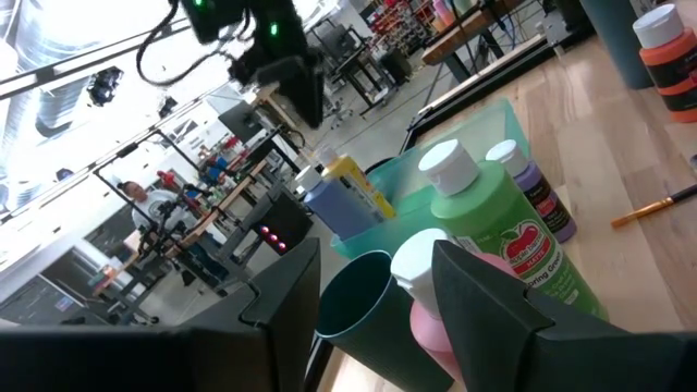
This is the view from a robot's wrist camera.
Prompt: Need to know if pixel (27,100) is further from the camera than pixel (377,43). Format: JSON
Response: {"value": false}

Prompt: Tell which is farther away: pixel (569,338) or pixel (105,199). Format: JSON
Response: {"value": "pixel (105,199)"}

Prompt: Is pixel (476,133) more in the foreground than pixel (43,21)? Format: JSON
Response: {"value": true}

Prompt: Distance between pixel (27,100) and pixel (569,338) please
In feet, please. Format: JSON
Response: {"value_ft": 13.8}

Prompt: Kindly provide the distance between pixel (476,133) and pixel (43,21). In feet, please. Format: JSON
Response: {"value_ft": 10.9}

